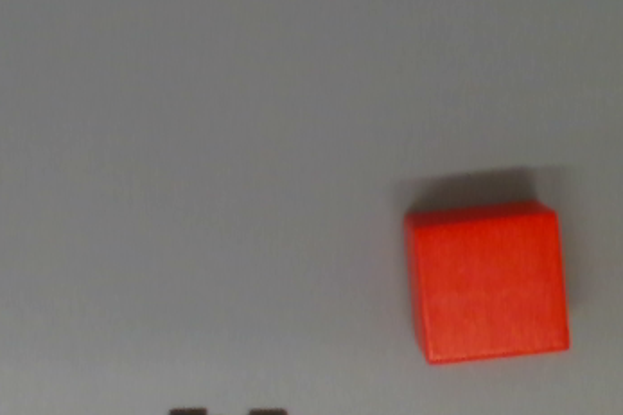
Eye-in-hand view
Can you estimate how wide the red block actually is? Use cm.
4.8
